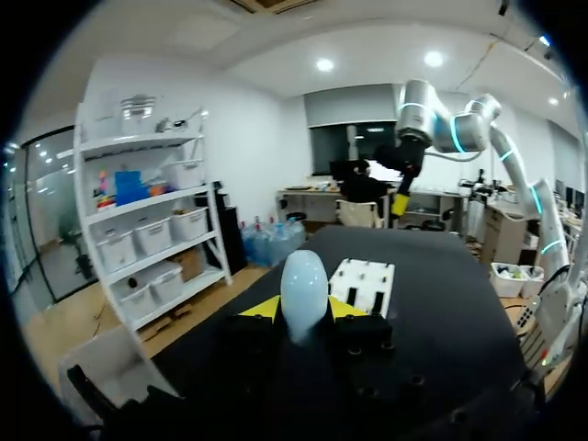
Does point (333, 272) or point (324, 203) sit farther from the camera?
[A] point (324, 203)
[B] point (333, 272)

[A]

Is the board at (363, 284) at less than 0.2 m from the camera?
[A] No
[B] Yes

[A]

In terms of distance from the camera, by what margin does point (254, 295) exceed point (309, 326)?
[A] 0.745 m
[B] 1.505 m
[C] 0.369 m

[C]

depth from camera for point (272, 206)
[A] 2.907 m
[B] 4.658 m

[A]

